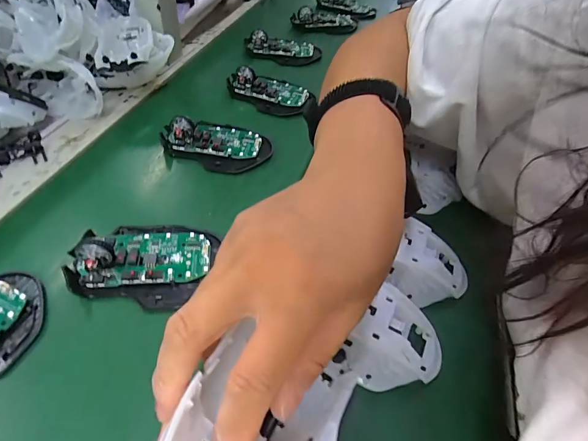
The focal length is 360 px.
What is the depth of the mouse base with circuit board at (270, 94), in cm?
45.4
